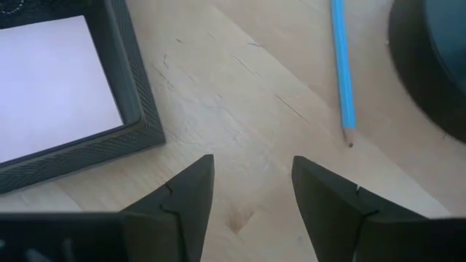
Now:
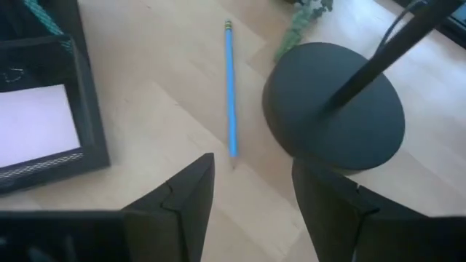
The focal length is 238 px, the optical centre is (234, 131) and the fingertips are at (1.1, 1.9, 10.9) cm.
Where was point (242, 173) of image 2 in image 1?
[361, 151]
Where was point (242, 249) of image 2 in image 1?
out of view
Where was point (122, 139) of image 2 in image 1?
[179, 101]
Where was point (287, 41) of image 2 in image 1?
out of view
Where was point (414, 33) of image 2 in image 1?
out of view
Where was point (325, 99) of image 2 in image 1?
out of view
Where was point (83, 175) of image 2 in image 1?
[126, 155]
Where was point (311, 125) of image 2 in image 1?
out of view
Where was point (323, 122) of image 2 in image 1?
out of view
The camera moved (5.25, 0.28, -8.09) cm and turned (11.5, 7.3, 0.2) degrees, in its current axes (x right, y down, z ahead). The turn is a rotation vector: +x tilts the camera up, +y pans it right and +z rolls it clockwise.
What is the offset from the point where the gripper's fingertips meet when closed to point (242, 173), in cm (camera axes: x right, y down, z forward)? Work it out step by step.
Same point in image 1: (361, 151)
Lens distortion: small
With the camera's turn undone = (361, 151) rotated by (-11.5, -7.3, -0.2) degrees = (328, 198)
Parallax in x = 328 - 242 = 86 px
Pixels from centre = 328 - 234 = 94 px
Depth = (focal length * move right - pixels from centre * move ahead) / parallax = (238 * 5.25 - 94 * (-8.09)) / 86 = (1249.5 - (-760.46)) / 86 = 2009.96 / 86 = 23.4 cm
Right of the camera = (x - centre x) * depth / focal length = (242 - 234) * 23.4 / 238 = 0.8 cm
Down from the camera = (y - centre y) * depth / focal length = (173 - 131) * 23.4 / 238 = 4.1 cm
From the fingertips = (right, down, depth) - fingertips = (0.8, 4.1, 23.4) - (1.1, 1.9, 10.9) = (-0.3, 2.2, 12.5) cm
If I closed now, would that point be between the fingertips? no
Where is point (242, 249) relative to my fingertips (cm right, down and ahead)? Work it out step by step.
Same point in image 1: out of view, so can't triangulate
Depth ~ 20.1 cm
Right of the camera ~ 0.6 cm
Down from the camera ~ 10.1 cm
From the fingertips = (right, down, depth) - fingertips = (0.6, 10.1, 20.1) - (1.1, 1.9, 10.9) = (-0.5, 8.2, 9.2) cm
If I closed now, would that point be between the fingertips? no
